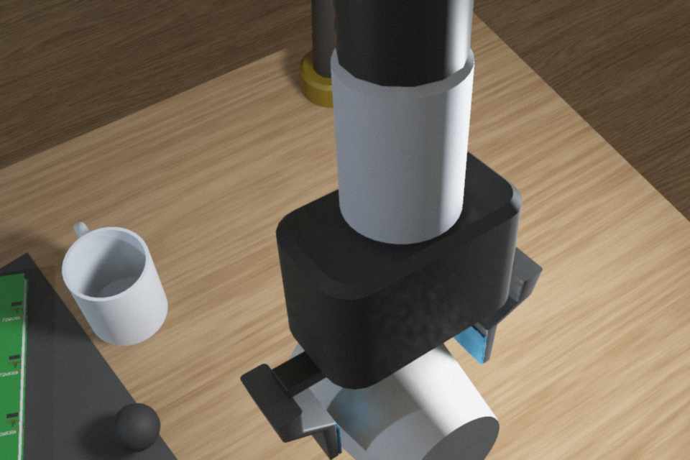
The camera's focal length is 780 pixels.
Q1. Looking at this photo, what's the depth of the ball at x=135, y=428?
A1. Somewhere near 0.627 metres.

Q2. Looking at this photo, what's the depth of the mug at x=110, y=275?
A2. Somewhere near 0.728 metres.

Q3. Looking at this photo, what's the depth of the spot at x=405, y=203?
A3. Somewhere near 0.253 metres.

